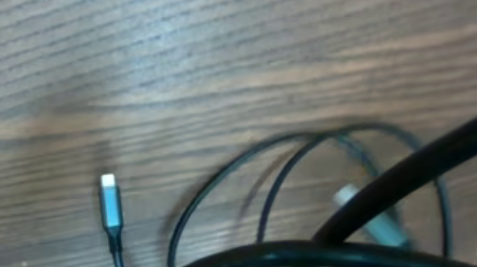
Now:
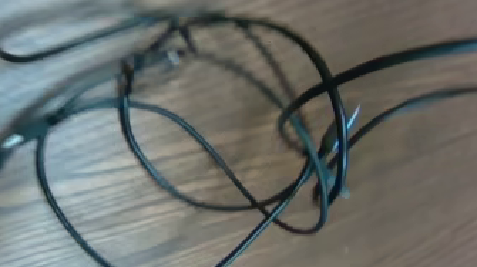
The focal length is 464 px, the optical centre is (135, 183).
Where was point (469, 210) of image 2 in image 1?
out of view
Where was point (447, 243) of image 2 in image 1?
out of view
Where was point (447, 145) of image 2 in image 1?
out of view
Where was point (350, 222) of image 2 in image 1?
out of view
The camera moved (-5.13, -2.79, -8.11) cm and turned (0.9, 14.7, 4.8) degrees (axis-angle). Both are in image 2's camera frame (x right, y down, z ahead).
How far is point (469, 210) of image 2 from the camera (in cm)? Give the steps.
Same point in image 1: out of view, so can't triangulate
Estimated depth ≈ 46.9 cm
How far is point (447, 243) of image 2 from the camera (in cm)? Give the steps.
Same point in image 1: out of view, so can't triangulate
Estimated depth ≈ 46.6 cm
